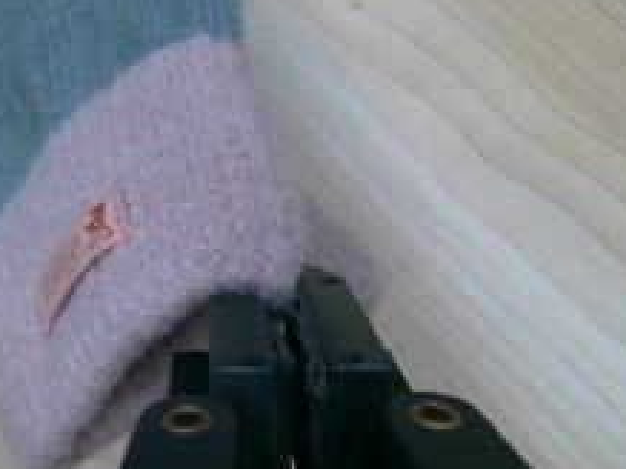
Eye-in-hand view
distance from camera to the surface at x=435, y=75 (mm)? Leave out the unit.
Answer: 209
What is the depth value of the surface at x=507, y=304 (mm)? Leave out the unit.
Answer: 185
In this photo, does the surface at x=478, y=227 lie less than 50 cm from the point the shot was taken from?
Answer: yes
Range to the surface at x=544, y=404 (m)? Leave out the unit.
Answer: 0.176
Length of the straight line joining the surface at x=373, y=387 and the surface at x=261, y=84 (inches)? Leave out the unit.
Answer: 5.9
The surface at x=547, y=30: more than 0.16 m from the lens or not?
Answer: yes
